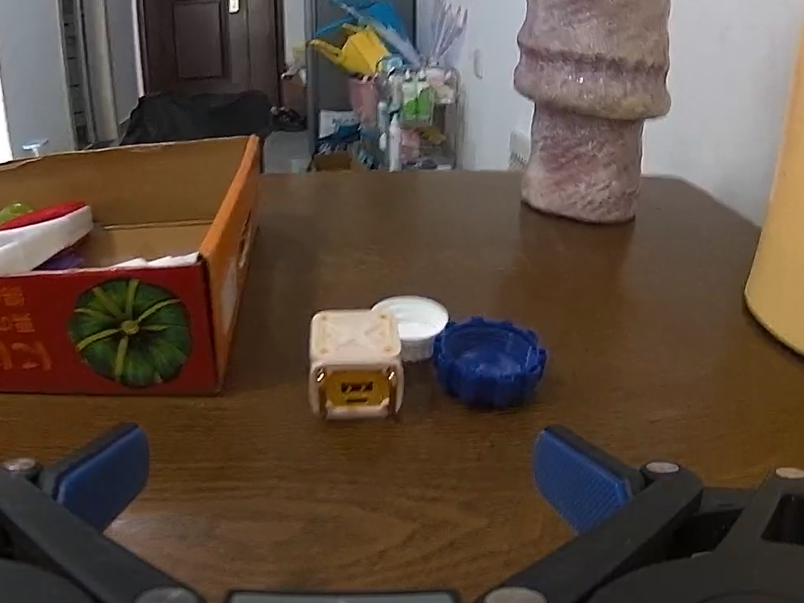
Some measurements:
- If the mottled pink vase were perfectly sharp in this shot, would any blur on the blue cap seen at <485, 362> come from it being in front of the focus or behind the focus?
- in front of the focus
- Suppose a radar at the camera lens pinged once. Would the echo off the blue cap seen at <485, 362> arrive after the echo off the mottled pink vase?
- no
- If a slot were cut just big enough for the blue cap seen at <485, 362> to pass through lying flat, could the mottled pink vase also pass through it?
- no
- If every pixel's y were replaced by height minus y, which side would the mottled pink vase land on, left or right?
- right
